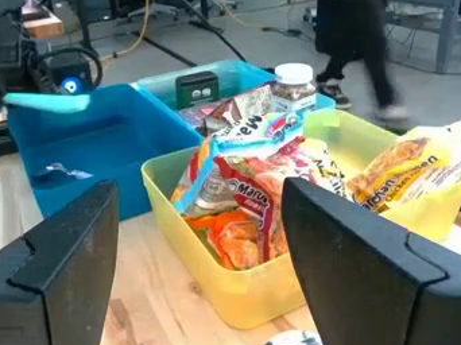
> Which direction along each gripper axis, and how far, to get the fingertips on the yellow bin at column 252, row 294, in m? Format: JSON Use signs: + is right and down and forward.
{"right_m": 0.051, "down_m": 0.166, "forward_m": 0.156}
